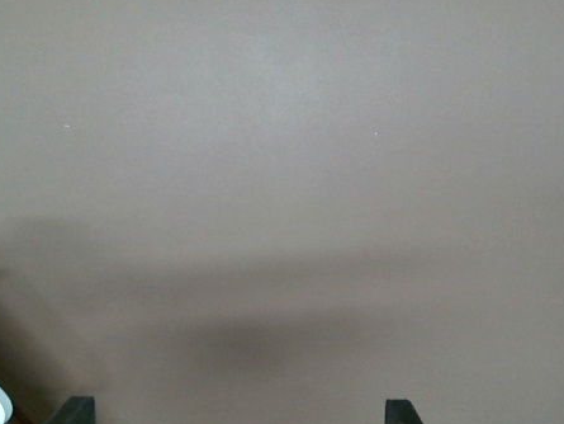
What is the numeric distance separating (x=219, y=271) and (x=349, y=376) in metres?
0.199

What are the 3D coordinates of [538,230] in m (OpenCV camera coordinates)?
(0.290, 0.021, 0.560)

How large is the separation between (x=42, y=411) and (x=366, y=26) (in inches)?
22.88

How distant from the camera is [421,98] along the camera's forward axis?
0.537m

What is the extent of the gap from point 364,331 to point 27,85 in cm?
46.4

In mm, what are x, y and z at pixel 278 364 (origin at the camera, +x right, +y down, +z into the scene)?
(-5, 181, 576)

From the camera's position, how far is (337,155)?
0.543 meters

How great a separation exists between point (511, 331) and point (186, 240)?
39.2cm

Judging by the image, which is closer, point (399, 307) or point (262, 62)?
point (262, 62)

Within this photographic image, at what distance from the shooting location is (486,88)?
537mm

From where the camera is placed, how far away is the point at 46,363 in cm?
57.0

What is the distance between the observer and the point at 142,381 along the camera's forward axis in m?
0.575

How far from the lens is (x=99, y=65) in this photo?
1.718ft

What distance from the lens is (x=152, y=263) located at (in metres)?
0.555

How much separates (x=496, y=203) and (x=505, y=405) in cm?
24.6

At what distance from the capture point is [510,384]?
1.920 feet

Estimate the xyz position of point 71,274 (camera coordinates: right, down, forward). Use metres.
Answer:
(-0.241, 0.072, 0.555)

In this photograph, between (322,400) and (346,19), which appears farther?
(322,400)

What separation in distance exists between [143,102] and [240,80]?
0.350 feet

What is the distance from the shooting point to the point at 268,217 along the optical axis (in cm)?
55.1

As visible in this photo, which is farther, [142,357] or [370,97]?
[142,357]
